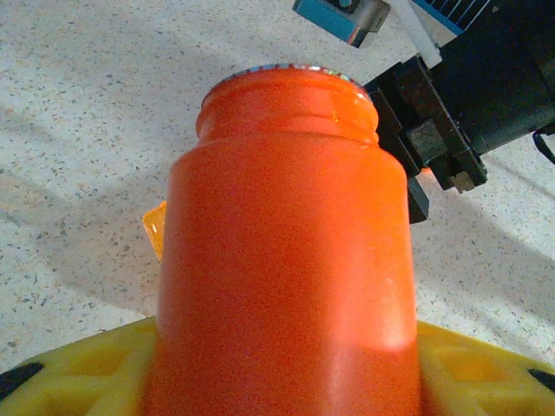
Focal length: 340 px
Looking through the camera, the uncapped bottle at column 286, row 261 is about 5.3 cm away.
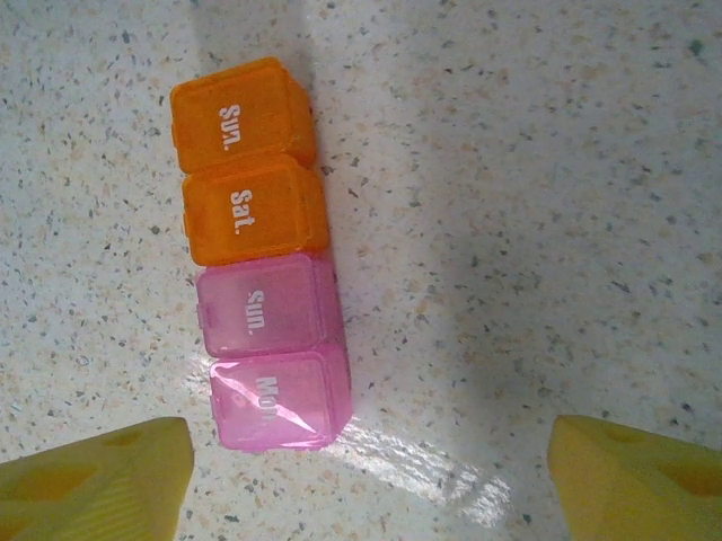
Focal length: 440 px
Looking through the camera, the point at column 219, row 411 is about 13.5 cm away.
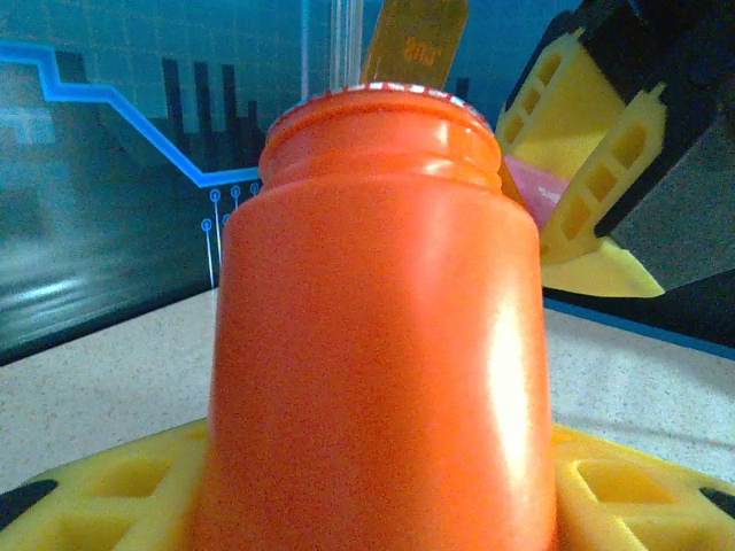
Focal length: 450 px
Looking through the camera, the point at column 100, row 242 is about 50.9 cm away.
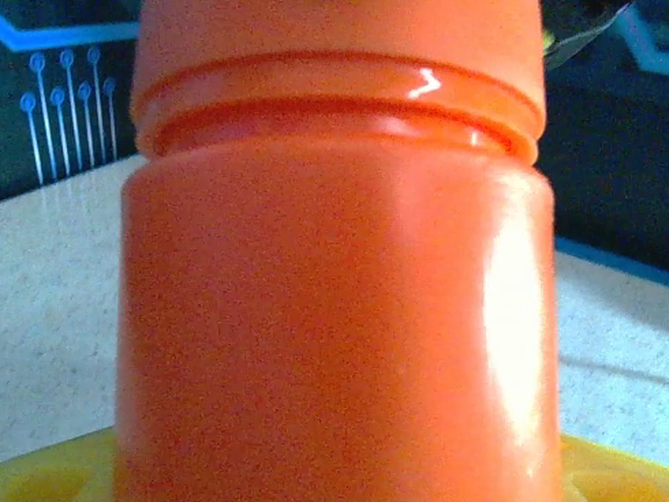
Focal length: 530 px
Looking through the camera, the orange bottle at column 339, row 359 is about 4.7 cm away.
